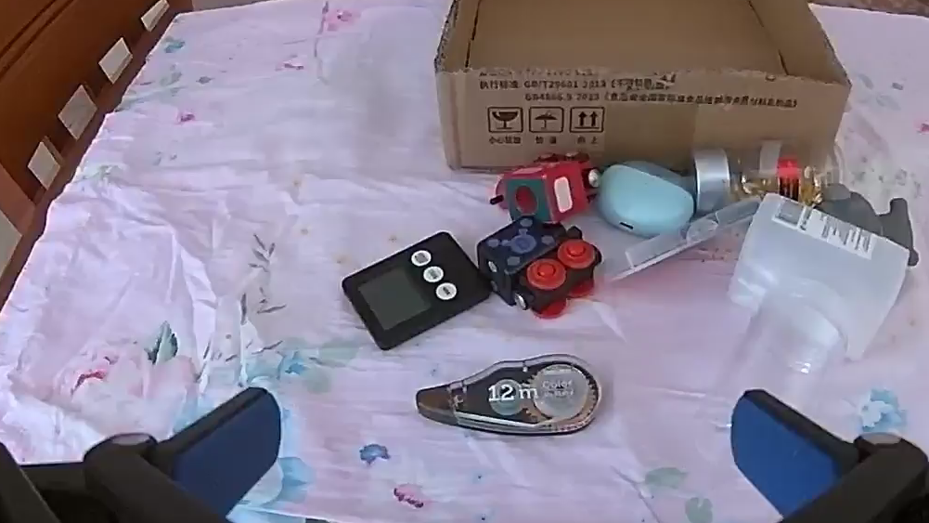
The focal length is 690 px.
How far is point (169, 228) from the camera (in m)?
0.403
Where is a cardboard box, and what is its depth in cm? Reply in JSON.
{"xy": [610, 41], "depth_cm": 52.3}
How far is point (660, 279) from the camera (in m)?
0.378
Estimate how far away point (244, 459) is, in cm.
12.0
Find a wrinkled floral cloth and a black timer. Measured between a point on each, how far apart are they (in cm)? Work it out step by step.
Wrinkled floral cloth: at (270, 154), depth ≈ 44.9 cm
Black timer: at (424, 283), depth ≈ 36.8 cm
Gap across the image ≈ 14.1 cm
Depth gap = 44.9 − 36.8 = 8.1 cm
Distance = √(gap across the image² + depth gap²) = √(14.1² + 8.1²) = 16.3 cm
